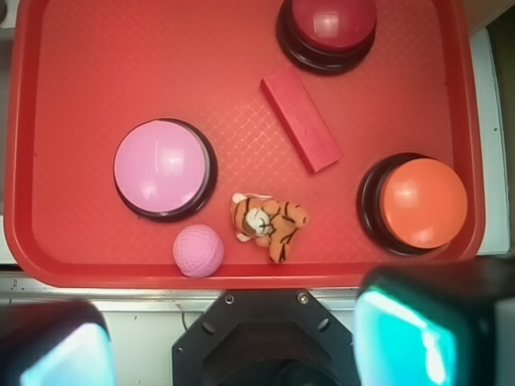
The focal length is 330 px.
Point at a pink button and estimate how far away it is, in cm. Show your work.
Position in the image: (163, 167)
Endpoints: (162, 119), (162, 220)
Size in pixels = 220 - 119 = 101 px
True size ≈ 7.8 cm
Depth = focal length · true size / size in pixels = 330 · 7.8 / 101 = 25.5 cm
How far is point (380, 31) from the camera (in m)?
0.296
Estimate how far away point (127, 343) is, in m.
0.276
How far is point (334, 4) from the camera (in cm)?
26.1
